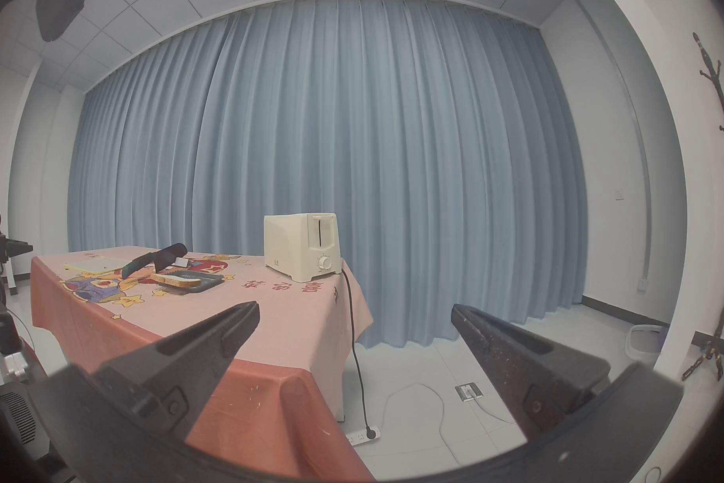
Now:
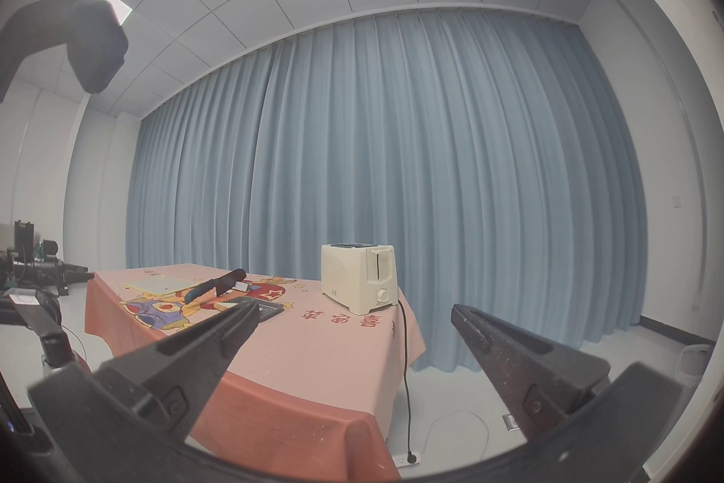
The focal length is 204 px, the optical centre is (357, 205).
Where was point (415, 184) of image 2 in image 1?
[363, 163]
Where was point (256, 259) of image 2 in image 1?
[200, 239]
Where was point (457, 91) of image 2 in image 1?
[411, 76]
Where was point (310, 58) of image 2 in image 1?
[267, 32]
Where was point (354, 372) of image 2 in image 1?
[291, 332]
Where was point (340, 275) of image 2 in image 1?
[282, 244]
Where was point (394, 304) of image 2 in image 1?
[337, 273]
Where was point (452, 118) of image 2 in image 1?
[403, 102]
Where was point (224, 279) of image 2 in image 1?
[162, 254]
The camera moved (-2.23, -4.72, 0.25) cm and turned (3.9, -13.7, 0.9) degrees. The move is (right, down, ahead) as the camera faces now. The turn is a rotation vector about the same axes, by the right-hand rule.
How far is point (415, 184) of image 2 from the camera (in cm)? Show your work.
Match in image 1: (363, 163)
Lens distortion: small
Corrected for the turn = (363, 163) rotated by (-3.9, 13.7, -0.9) degrees = (412, 176)
Disparity in y = 176 - 184 = -8 px, too small to triangulate
Depth ≈ 116.5 cm
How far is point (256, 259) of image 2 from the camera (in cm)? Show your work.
Match in image 1: (200, 239)
Lens distortion: too large to triangulate
Depth ≈ 138.7 cm
